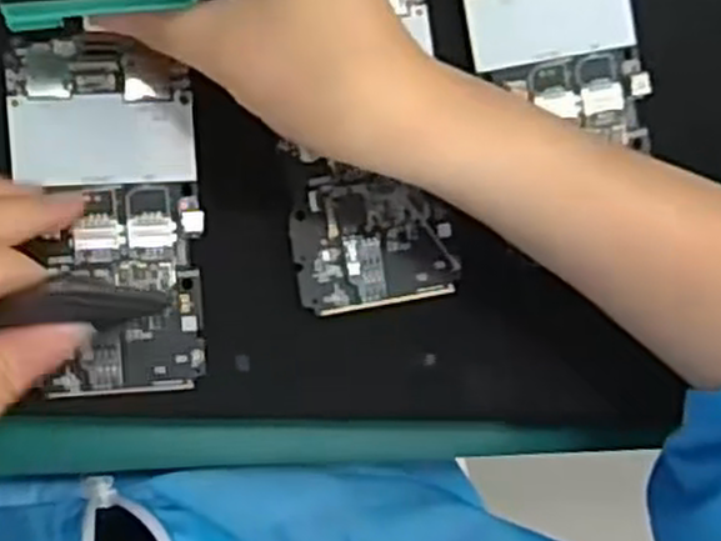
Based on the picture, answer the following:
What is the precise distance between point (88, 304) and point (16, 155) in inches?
3.48

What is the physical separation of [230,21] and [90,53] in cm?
7.4

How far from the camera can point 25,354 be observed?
10.83 inches

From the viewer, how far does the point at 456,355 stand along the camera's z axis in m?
0.392

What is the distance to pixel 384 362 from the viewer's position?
398 millimetres

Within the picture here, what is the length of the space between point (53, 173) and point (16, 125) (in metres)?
0.021

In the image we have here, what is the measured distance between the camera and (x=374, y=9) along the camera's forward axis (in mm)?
319

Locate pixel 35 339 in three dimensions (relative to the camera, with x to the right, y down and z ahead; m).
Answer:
(-0.095, 0.020, 0.277)

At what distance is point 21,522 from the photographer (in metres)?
0.321

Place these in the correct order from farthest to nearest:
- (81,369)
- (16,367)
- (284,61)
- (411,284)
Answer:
(411,284) → (81,369) → (284,61) → (16,367)

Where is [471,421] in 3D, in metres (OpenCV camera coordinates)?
(0.044, 0.061, 0.398)

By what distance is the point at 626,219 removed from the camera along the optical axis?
351 millimetres

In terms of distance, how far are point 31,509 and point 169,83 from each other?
0.534 feet

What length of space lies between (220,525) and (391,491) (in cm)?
7.2

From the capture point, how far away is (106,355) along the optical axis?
1.147ft

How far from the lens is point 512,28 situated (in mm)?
401

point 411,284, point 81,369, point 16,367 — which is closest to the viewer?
point 16,367

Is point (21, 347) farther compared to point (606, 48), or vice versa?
point (606, 48)

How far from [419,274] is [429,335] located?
0.025m

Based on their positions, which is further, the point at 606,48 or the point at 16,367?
the point at 606,48

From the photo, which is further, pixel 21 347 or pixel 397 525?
pixel 397 525

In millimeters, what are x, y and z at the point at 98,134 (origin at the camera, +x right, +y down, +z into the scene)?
(-96, -50, 355)

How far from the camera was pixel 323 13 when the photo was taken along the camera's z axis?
0.306 m
